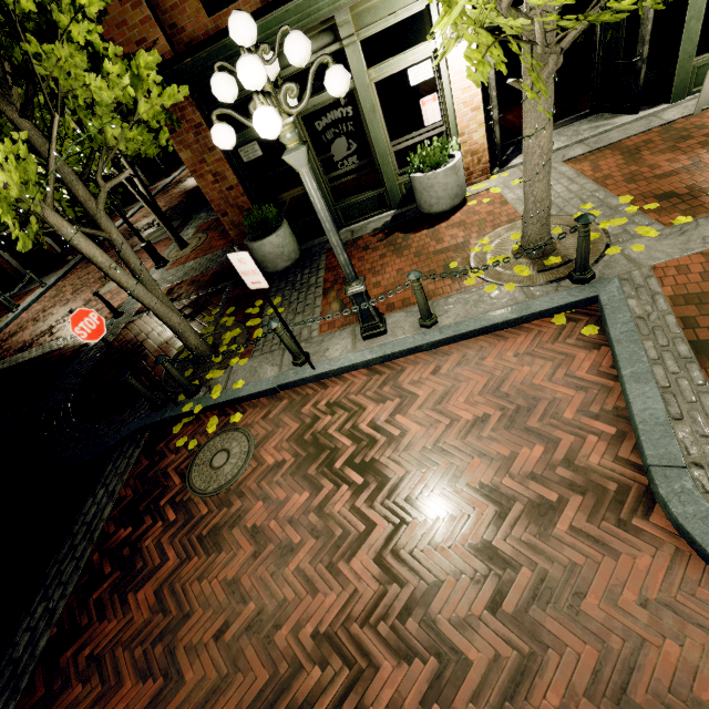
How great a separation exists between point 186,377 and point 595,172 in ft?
26.7

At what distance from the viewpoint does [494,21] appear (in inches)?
104

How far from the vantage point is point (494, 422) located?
12.3ft

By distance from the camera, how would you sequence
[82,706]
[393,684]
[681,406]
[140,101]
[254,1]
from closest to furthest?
[393,684] → [681,406] → [82,706] → [140,101] → [254,1]

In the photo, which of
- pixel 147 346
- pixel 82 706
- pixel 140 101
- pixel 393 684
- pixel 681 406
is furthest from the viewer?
pixel 147 346

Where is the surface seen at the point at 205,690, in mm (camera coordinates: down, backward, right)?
(2856, -3012, -1266)

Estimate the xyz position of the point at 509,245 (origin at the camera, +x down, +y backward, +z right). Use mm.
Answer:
(-1725, -5605, 2444)

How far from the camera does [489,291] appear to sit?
502cm

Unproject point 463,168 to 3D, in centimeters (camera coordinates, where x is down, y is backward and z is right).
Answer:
(-390, -745, 229)

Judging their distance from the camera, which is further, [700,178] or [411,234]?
[411,234]

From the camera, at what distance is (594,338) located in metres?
4.04

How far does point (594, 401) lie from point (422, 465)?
1.83 metres

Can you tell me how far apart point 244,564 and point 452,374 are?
3131 millimetres

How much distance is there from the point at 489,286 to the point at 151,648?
5699 mm

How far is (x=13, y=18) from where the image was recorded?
320 cm

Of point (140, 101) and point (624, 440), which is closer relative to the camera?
point (624, 440)

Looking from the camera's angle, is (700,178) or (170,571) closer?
(170,571)

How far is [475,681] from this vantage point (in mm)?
2461

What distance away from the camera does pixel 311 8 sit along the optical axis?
5.64 meters

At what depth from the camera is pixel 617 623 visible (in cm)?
241

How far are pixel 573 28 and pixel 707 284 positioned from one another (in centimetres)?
306

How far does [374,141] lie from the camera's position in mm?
7086

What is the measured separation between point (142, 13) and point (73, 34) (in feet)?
11.5
